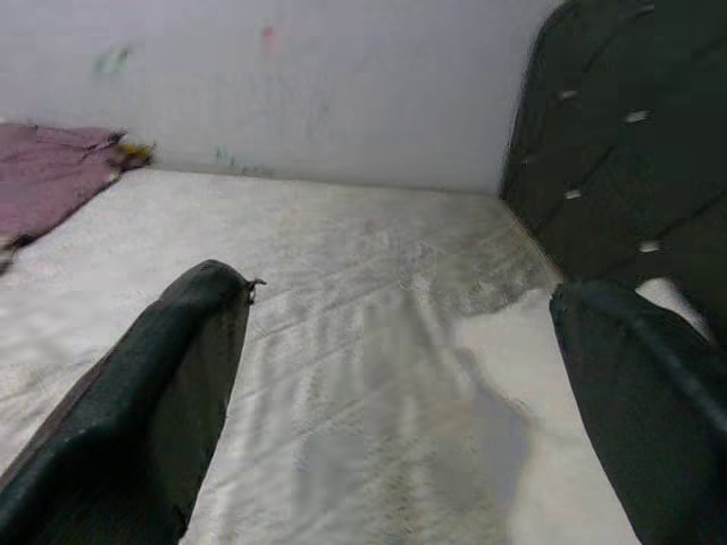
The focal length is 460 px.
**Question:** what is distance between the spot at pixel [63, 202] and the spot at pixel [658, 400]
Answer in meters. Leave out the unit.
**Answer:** 1.274

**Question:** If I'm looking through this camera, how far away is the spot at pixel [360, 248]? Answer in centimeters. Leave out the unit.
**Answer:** 104.9

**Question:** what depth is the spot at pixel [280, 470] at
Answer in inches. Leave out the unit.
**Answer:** 21.3

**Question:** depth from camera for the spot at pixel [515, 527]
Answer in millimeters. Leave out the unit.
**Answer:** 430

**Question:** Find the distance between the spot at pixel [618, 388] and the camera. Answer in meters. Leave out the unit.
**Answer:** 0.079

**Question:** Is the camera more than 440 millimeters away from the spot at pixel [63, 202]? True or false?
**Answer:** True.

